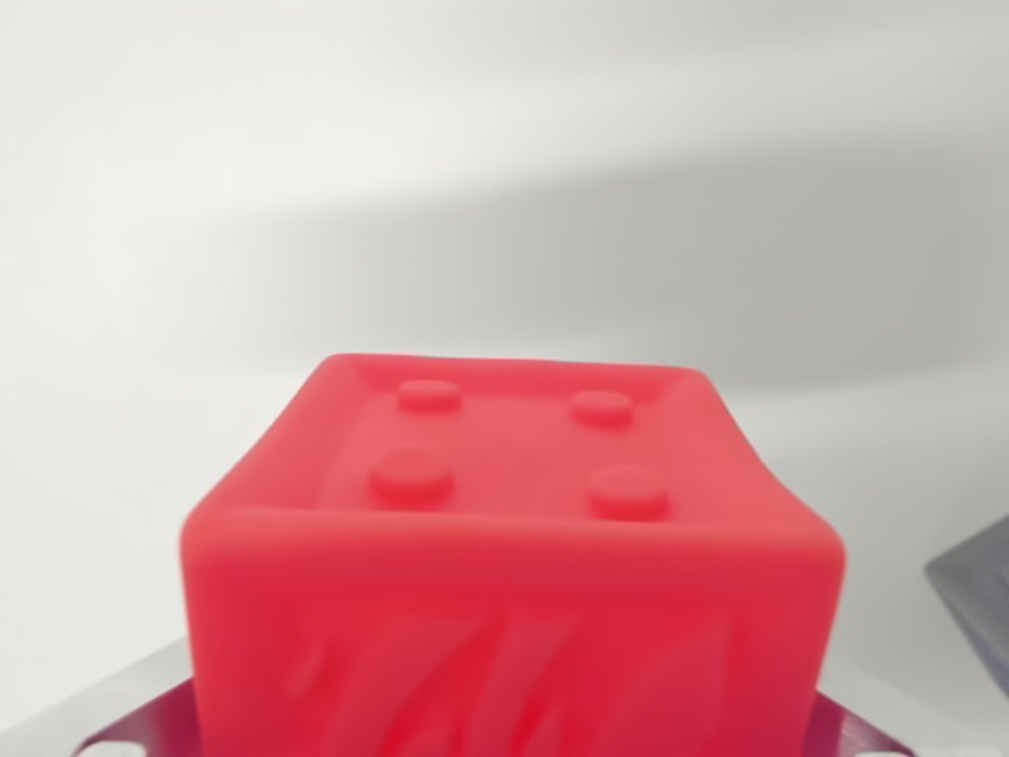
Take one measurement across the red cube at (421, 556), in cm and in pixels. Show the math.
Actual span ~ 5.6 cm
Edge pixels: (183, 556), (842, 556)
Apparent span = 842 - 183 = 659 px
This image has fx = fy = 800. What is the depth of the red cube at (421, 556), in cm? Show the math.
Distance from the camera = focal length * actual span / apparent span = 800 * 5.6 / 659 = 6.8 cm
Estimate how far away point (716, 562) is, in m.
0.07
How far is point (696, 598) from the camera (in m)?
0.07
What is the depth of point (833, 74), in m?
0.20
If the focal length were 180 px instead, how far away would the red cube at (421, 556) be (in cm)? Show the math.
Distance from the camera = focal length * actual span / apparent span = 180 * 5.6 / 659 = 1.5 cm
